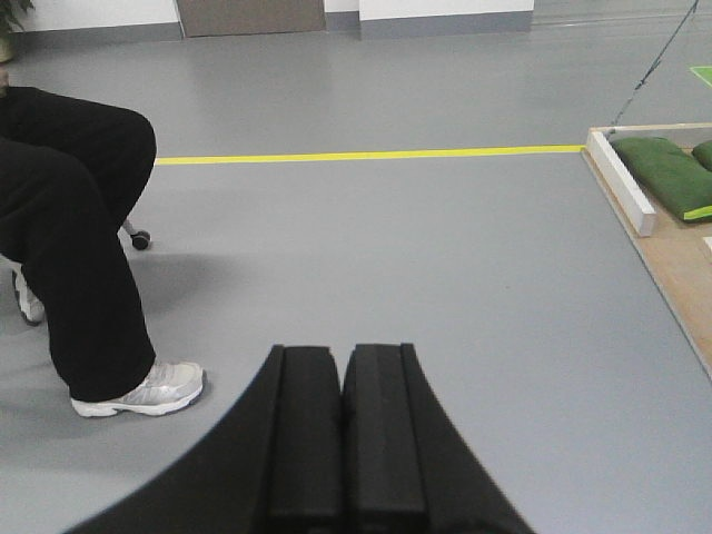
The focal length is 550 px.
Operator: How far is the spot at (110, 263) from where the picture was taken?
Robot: 104.9 centimetres
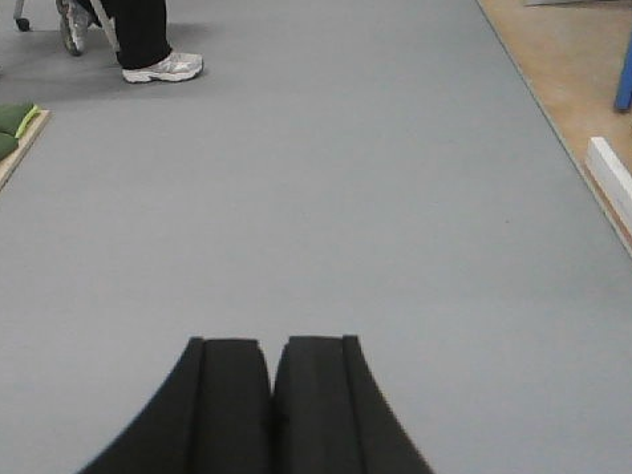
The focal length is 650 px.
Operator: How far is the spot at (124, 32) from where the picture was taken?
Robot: 219.1 centimetres
